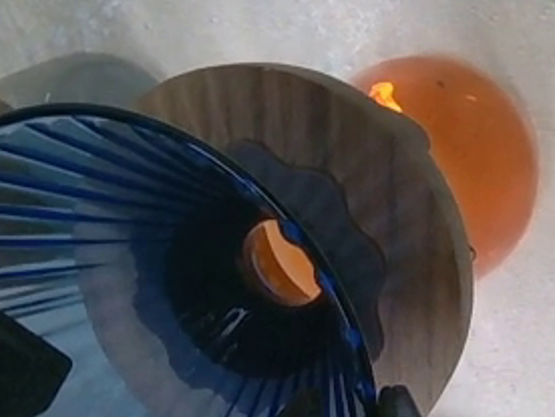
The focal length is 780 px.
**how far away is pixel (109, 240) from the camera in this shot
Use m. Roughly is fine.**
Roughly 0.18 metres

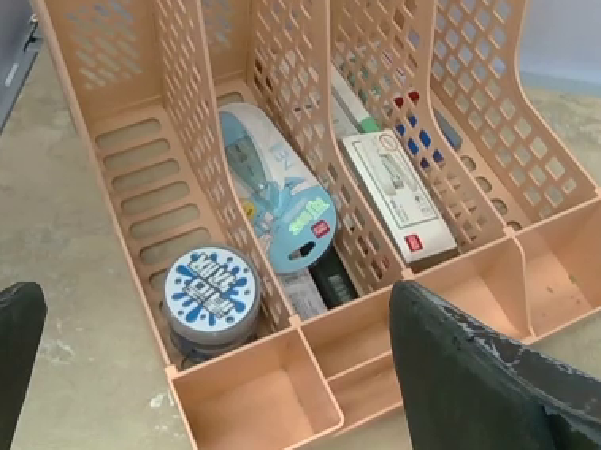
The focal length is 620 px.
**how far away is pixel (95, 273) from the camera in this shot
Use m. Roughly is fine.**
Roughly 0.47 metres

